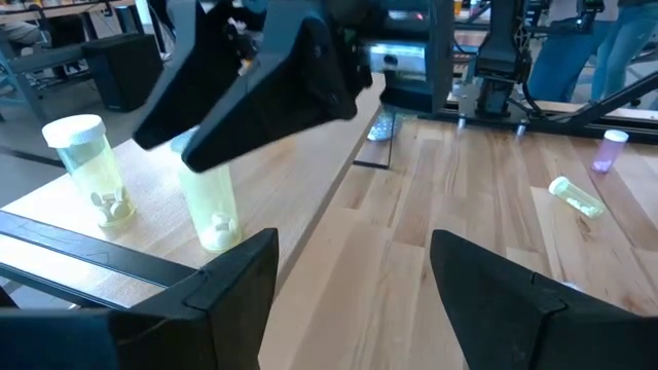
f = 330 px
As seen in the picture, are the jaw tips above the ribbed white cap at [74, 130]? No.
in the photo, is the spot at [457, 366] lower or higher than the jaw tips The spot at [457, 366] is lower in the photo.
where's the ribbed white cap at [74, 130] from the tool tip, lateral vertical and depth Approximately 14.3 centimetres to the left, 2.5 centimetres up and 7.4 centimetres forward.
